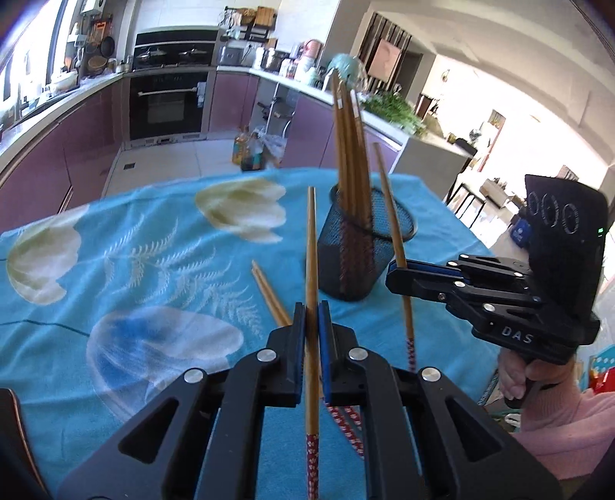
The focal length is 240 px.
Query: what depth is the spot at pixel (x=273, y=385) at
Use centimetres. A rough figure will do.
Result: approx. 7cm
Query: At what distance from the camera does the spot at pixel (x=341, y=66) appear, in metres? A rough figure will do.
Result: approx. 1.33m
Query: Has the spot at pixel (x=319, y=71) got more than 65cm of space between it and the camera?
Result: yes
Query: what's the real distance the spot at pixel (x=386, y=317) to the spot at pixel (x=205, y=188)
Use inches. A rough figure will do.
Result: approx. 11in
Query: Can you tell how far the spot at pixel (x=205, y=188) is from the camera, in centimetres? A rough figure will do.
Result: approx. 29cm
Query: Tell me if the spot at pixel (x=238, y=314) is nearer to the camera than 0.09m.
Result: no
